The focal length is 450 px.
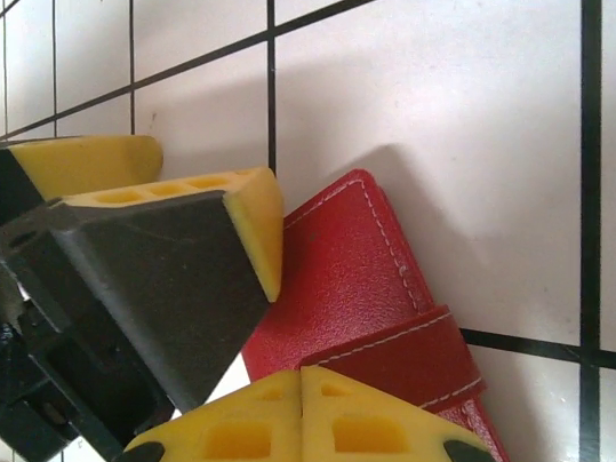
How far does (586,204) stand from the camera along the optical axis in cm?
10.4

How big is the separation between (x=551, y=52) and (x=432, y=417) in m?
0.09

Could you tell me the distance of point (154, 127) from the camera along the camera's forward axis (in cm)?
21.6

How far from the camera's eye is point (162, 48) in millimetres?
210

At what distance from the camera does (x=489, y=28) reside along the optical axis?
0.382 feet

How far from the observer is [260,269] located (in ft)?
0.39

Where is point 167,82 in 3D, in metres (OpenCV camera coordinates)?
(-0.066, -0.069, 0.208)

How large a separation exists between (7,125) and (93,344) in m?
0.34

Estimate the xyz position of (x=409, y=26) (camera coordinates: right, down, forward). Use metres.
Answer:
(0.029, -0.059, 0.130)

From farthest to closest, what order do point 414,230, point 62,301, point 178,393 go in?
point 414,230
point 178,393
point 62,301

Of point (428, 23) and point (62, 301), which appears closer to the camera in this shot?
point (62, 301)

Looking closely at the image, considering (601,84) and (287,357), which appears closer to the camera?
(601,84)

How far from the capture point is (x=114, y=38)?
0.24m

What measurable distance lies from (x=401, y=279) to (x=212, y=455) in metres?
0.07

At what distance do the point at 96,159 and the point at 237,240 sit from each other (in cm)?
11.9

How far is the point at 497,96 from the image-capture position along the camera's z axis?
0.380 ft

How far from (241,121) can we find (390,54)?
0.07 meters

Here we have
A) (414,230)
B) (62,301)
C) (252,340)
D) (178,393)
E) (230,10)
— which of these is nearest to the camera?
(62,301)

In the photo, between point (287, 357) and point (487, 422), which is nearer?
point (487, 422)

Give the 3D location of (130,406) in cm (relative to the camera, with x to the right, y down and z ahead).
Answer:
(-4.3, 4.3, 10.8)

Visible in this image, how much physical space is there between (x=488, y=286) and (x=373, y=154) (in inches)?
1.99

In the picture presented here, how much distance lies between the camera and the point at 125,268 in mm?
93

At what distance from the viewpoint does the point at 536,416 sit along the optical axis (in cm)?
11.2
